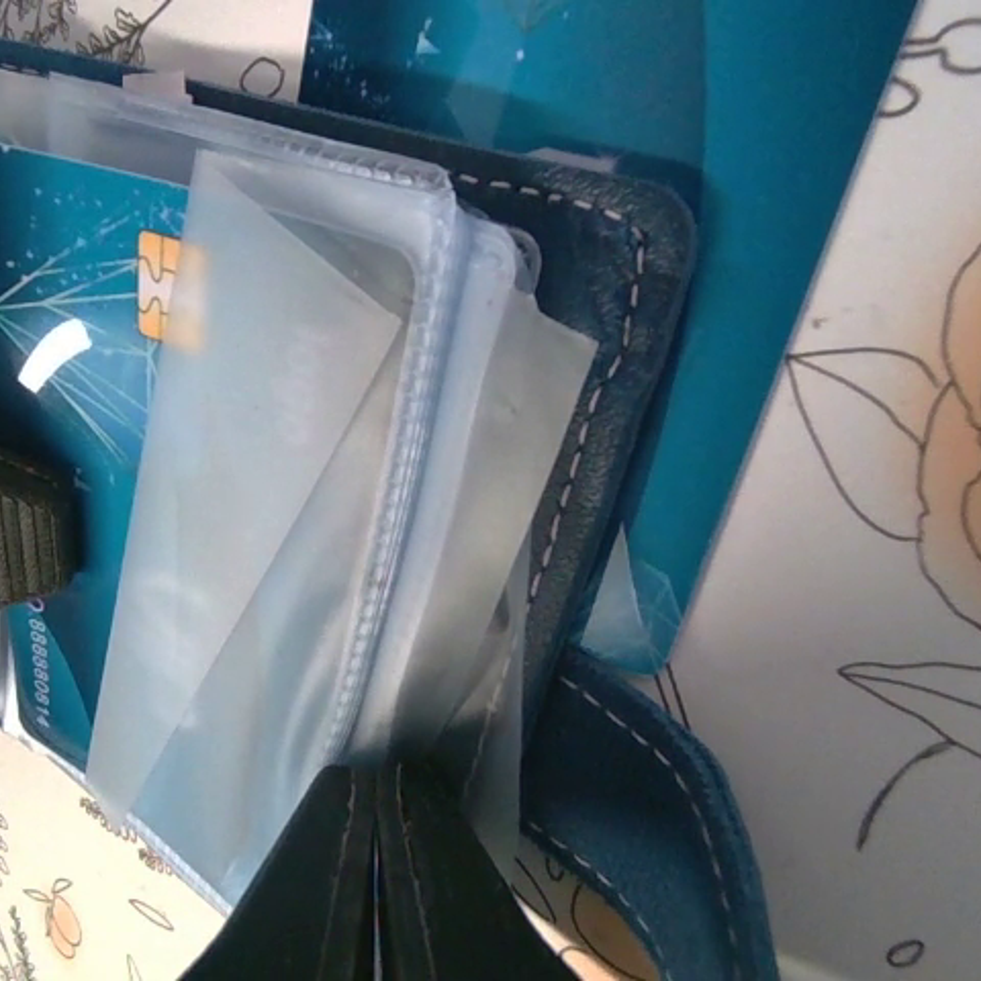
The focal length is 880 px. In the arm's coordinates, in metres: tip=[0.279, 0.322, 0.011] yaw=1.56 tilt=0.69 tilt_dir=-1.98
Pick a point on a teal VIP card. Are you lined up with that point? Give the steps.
Teal VIP card: pixel (70, 223)
Where the gripper would land if lowered vertically: (417, 791)
Gap right in the picture ≈ -0.029 m
Gap up in the picture ≈ 0.062 m
Picture right, in the arm's axes = (cos(yaw), sin(yaw)) = (cos(1.56), sin(1.56)) = (0.011, 1.000)
Picture up, in the arm's axes = (-sin(yaw), cos(yaw)) = (-1.000, 0.011)
Move = gap right × picture right + gap up × picture up = -0.029 × (0.011, 1.000) + 0.062 × (-1.000, 0.011) = (-0.062, -0.028) m
New position = tip + move = (0.279, 0.322) + (-0.062, -0.028) = (0.217, 0.294) m
Length of the move = √((-0.062)² + (-0.028)²) = 0.068 m
Lined up (within 0.02 m)? 0.068 ≥ 0.02, so no
